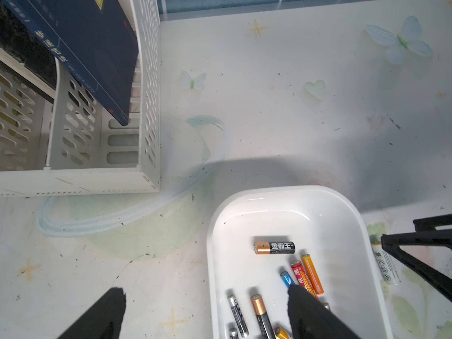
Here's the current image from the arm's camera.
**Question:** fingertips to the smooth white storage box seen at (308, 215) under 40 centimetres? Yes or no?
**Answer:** Yes

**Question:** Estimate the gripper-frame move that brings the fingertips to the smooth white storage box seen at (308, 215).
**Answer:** Right: 13.8 centimetres, down: 6.6 centimetres and forward: 14.5 centimetres

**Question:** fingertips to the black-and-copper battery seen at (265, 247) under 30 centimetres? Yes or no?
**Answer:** Yes

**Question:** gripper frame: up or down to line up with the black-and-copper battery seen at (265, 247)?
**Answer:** Down

